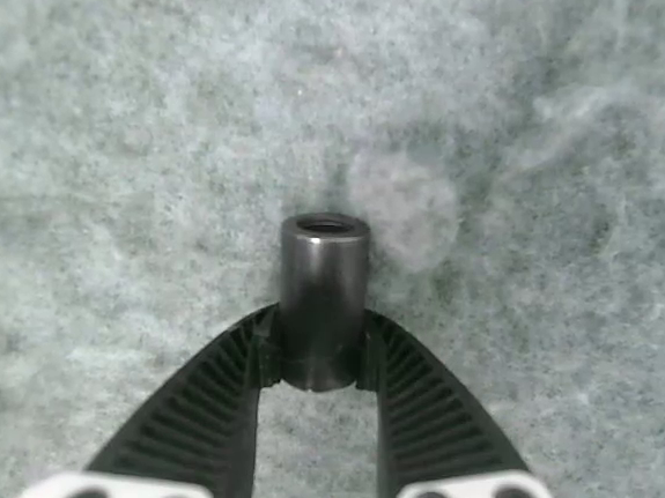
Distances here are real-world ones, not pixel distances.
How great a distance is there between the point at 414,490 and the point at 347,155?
0.08 m

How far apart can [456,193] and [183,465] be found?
3.24 inches

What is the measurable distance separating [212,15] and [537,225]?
91 millimetres

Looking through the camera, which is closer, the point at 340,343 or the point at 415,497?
the point at 415,497

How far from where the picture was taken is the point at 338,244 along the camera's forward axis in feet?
0.35

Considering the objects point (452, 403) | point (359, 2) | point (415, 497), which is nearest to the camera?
point (415, 497)

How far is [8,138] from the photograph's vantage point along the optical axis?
0.12 m

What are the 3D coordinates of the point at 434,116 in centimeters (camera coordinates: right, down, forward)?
(2.4, -3.2, 12.2)

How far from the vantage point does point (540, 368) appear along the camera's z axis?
131mm

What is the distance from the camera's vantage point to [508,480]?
0.250 feet

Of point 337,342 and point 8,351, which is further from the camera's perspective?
point 8,351

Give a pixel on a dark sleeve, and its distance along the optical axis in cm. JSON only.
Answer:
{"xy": [323, 267], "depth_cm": 10.8}

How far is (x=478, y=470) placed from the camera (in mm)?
81

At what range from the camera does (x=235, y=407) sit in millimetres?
96

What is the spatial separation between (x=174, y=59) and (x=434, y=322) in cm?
8.8

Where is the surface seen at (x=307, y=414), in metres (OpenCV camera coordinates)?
(-0.006, 0.042, 0.134)

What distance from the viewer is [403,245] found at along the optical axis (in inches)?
5.00

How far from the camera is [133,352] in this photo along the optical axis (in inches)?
5.23
